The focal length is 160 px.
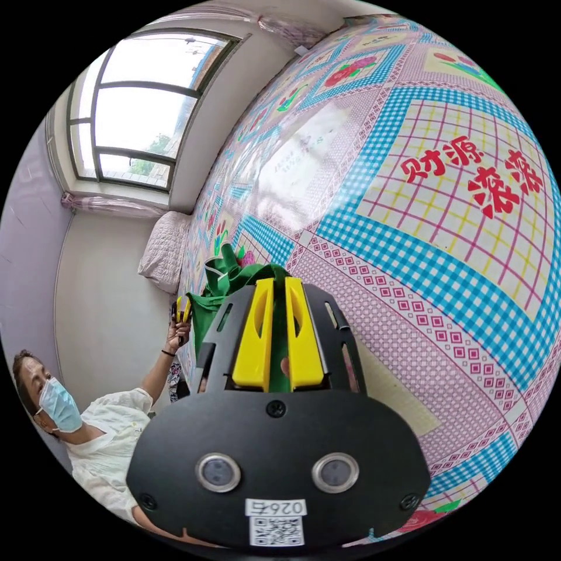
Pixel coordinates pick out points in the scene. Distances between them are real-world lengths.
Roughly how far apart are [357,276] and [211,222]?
0.866 meters

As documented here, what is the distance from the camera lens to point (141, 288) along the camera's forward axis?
7.135 feet

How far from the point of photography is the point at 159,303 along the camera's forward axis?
238.3 centimetres

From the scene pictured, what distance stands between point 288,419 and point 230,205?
0.667m

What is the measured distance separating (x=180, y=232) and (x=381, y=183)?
2.686m

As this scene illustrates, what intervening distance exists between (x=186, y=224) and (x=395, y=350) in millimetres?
2798

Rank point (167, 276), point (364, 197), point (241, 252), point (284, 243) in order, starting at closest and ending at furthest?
point (364, 197)
point (284, 243)
point (241, 252)
point (167, 276)

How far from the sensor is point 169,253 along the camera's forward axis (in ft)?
6.751

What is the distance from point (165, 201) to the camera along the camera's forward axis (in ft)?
6.717

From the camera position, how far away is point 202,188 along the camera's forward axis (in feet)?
6.208

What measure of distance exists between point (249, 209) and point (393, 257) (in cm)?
38.6

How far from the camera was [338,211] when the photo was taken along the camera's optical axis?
207 millimetres

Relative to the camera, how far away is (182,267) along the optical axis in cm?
207.3

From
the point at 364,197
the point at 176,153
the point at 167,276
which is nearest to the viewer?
the point at 364,197

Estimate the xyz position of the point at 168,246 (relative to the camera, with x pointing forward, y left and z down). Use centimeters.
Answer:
(204.8, 167.9, -53.3)

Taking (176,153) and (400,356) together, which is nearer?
(400,356)

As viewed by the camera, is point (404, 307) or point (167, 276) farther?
point (167, 276)

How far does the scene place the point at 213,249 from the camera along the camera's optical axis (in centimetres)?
67.7

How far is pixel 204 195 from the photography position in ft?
4.816

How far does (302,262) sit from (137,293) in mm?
3116

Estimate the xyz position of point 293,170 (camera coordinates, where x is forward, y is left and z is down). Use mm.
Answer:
(302, -24, -240)

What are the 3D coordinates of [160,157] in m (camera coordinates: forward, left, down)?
(1.404, 1.600, -1.644)

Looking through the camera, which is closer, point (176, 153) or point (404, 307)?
point (404, 307)
